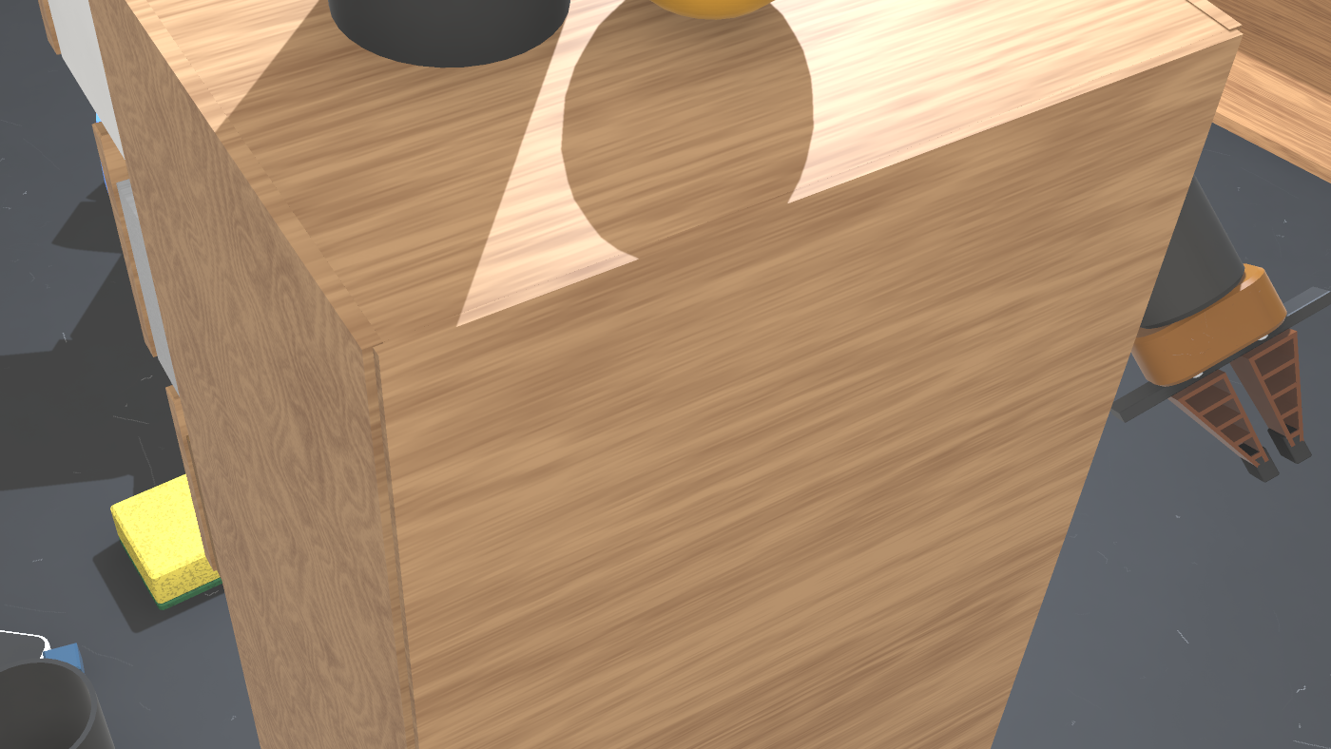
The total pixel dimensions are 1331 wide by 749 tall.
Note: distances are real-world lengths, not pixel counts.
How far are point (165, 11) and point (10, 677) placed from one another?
0.530 m

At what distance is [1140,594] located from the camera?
3.599ft

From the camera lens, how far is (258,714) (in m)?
0.868

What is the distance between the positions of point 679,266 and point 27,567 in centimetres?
75.3

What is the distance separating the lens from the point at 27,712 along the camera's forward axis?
941mm

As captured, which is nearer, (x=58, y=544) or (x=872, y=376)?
(x=872, y=376)

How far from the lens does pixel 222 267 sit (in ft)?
1.744

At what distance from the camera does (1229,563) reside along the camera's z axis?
3.673ft

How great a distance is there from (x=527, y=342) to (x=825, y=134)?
11.3cm

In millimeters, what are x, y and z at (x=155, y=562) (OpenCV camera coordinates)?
(-316, 116, 1031)

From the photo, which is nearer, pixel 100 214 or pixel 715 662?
pixel 715 662

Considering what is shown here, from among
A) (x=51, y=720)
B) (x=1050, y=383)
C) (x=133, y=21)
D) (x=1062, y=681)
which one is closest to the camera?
(x=133, y=21)

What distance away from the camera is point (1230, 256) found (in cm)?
75.9

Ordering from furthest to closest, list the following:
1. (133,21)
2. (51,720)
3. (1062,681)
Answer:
(1062,681) → (51,720) → (133,21)

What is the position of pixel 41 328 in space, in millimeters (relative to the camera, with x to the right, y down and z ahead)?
(-456, -34, 1217)

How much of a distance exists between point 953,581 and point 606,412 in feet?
0.842

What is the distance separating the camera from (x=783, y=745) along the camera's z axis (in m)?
0.702

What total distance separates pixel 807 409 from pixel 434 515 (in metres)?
0.135

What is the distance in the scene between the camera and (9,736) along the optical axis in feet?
3.096

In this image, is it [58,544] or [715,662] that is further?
[58,544]

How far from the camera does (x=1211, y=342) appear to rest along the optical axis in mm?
762

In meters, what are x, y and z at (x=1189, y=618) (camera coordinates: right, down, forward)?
(0.342, 0.159, 1.086)

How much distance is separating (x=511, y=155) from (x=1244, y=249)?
101.4 centimetres
